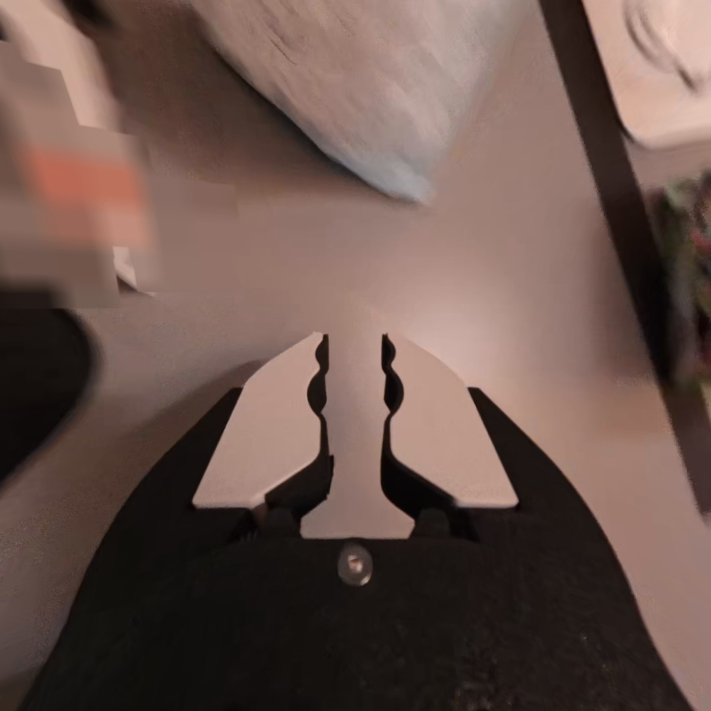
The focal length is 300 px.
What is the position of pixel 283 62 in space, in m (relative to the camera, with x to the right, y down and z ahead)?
(-0.039, -0.159, 0.162)

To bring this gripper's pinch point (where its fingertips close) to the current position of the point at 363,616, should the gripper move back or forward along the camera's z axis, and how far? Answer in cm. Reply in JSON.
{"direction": "back", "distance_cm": 10.0}

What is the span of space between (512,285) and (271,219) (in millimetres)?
198

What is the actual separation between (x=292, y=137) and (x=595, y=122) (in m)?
0.281

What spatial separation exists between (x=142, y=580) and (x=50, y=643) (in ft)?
0.742

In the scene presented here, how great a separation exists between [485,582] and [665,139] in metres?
0.440

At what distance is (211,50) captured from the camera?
21.8 centimetres

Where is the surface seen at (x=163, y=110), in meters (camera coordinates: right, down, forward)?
(-0.134, -0.171, 0.208)

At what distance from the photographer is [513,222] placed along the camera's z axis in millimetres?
254

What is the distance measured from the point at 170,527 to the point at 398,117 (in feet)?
0.650

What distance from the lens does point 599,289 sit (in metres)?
0.265

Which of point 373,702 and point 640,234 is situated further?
point 640,234

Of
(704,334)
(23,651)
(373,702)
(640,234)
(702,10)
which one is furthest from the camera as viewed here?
(702,10)

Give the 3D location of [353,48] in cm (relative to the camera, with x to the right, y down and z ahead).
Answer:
(-0.1, -13.3, 12.9)

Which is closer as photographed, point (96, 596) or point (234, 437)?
point (96, 596)

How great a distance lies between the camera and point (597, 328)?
0.262 meters

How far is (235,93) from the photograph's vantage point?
0.717 feet

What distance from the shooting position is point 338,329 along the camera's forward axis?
0.219 m

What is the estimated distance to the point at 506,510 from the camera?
0.062 metres

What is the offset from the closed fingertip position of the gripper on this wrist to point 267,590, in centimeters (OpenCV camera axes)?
(-1.4, 4.5, -9.7)

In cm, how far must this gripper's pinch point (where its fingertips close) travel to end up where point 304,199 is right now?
13.8

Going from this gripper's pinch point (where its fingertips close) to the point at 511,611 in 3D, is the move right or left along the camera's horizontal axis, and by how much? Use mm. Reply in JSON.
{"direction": "right", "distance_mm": 23}

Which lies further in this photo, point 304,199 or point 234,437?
point 304,199

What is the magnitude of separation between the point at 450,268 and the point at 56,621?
1.127 ft

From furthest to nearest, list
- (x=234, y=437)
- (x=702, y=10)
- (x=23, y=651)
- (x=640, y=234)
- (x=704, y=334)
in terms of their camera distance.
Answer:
(x=702, y=10) → (x=640, y=234) → (x=704, y=334) → (x=23, y=651) → (x=234, y=437)

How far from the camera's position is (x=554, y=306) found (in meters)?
0.255

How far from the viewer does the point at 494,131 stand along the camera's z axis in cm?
25.7
